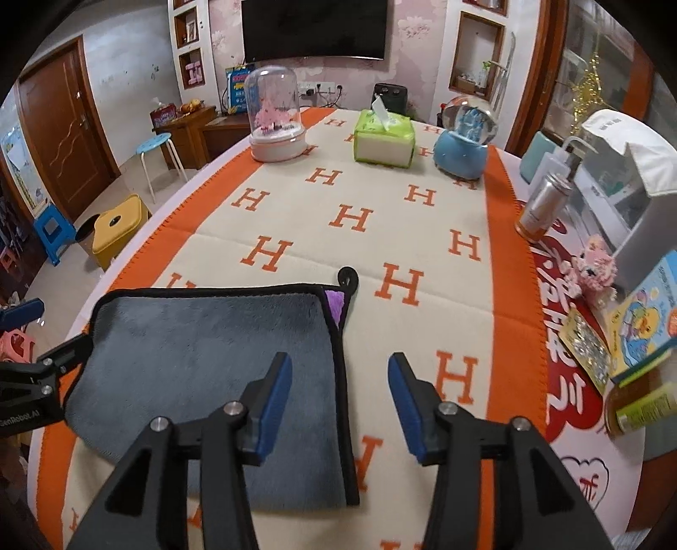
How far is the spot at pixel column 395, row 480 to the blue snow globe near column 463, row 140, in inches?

18.4 in

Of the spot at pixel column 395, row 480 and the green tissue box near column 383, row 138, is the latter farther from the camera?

yes

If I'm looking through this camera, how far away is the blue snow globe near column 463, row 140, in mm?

342 mm

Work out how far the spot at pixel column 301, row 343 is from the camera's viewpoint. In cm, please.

20.4 cm

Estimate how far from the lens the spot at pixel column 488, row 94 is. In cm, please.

111.9 cm

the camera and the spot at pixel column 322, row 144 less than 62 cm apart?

yes

